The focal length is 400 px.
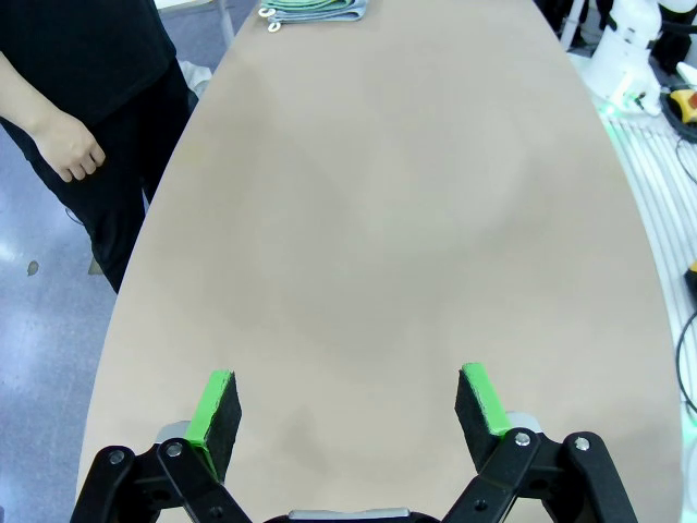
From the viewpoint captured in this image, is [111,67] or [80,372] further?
[80,372]

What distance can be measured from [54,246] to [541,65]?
6.426 ft

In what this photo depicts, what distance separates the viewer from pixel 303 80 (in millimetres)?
522

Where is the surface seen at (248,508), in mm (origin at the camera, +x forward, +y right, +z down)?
(279, -81, 197)

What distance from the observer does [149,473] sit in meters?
0.083

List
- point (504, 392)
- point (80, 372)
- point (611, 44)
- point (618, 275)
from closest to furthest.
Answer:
point (504, 392) → point (618, 275) → point (611, 44) → point (80, 372)

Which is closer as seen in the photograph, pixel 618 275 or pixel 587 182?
pixel 618 275

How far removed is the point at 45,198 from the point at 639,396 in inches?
93.51

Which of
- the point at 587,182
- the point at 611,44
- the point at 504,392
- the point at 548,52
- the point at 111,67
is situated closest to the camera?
the point at 504,392

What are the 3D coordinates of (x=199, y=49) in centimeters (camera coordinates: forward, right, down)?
(213.5, -93.8, -140.5)

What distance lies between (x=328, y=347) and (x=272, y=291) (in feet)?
0.251

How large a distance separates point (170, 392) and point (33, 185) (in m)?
2.204

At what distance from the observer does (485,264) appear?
374 millimetres

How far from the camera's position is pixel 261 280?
376 mm

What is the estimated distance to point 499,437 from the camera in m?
0.094

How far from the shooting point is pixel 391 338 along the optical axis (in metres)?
0.344

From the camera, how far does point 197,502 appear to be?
0.071 m

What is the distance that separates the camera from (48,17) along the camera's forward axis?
36.4 cm

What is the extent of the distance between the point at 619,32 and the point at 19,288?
2.343 metres

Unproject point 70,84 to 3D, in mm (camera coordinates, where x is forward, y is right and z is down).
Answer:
(467, -438, -293)

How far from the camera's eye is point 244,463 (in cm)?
29.7

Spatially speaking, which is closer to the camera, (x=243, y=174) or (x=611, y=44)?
(x=243, y=174)

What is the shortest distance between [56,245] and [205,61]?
137.3 cm
